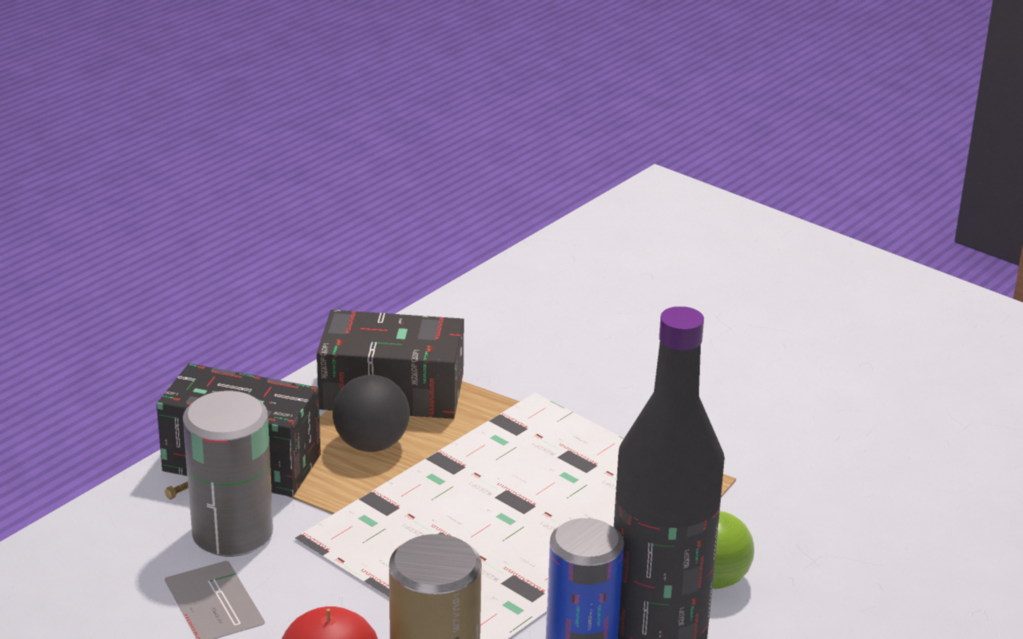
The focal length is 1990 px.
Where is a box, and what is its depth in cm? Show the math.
Position in the image: (394, 357)
Opposite edges: (317, 359), (463, 369)
Size in pixels = √((463 - 317)² + (369 - 359)²) = 146 px
Real size ≈ 12.9 cm
Distance from the camera = focal length × real size / size in pixels = 1990 × 12.9 / 146 = 175.8 cm
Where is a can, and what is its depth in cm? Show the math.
Position in the image: (228, 473)
Opposite edges: (223, 391), (234, 556)
Size in pixels = √((234 - 223)² + (556 - 391)²) = 165 px
Real size ≈ 13.4 cm
Distance from the camera = focal length × real size / size in pixels = 1990 × 13.4 / 165 = 161.6 cm
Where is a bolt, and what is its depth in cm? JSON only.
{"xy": [175, 490], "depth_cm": 166.7}
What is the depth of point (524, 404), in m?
1.798
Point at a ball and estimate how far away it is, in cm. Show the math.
Position in the image: (371, 413)
Opposite edges: (332, 413), (409, 413)
Size in pixels = 409 - 332 = 77 px
Real size ≈ 6.5 cm
Distance from the camera = focal length × real size / size in pixels = 1990 × 6.5 / 77 = 168.0 cm
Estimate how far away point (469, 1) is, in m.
4.450
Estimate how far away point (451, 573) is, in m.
1.401
